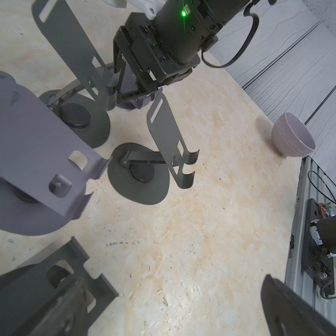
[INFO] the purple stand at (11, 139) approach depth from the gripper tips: 5.2 centimeters
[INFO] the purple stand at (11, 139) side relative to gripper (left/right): left
